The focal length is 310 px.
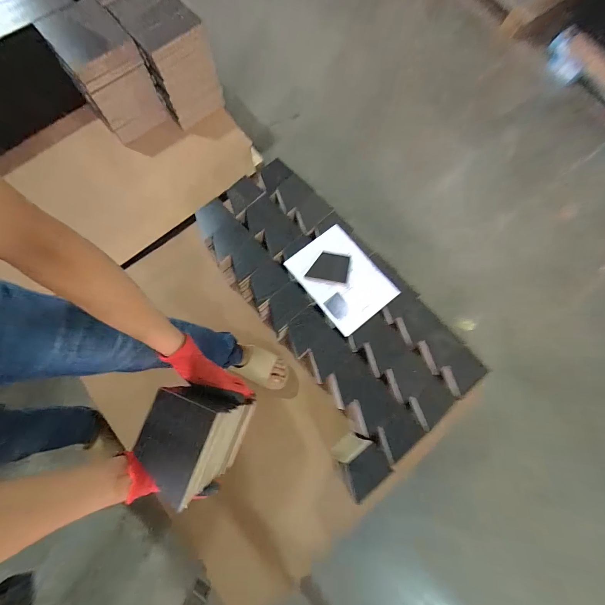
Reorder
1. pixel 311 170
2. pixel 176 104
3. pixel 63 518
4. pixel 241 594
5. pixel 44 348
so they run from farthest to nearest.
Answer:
1. pixel 311 170
2. pixel 176 104
3. pixel 241 594
4. pixel 44 348
5. pixel 63 518

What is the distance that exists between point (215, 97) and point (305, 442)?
145.8cm

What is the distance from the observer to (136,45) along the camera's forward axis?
1126 mm

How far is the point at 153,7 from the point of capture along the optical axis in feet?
3.808

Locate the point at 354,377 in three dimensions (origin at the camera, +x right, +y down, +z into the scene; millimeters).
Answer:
(152, 220, 897)

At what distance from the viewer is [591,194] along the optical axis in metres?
1.281

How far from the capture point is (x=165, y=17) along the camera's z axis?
3.734 feet

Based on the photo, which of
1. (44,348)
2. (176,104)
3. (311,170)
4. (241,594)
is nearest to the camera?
(44,348)

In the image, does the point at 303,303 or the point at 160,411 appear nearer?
the point at 160,411

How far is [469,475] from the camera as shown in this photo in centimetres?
111.3

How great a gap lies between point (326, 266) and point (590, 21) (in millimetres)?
1420

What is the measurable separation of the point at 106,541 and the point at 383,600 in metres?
0.938

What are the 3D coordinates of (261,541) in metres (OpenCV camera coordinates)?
(-0.125, 0.734, 0.943)

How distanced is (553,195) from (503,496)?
1.224m

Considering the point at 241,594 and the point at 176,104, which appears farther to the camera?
the point at 176,104

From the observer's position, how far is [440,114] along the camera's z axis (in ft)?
4.641

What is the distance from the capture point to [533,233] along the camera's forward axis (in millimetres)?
1323

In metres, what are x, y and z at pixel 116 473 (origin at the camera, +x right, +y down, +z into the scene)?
(-0.259, 0.239, 0.428)

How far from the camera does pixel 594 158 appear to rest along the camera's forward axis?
1.294m

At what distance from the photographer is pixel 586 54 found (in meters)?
1.236

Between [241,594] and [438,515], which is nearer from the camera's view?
[241,594]

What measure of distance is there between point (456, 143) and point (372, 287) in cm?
99.6

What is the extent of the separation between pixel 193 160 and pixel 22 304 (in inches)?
43.33
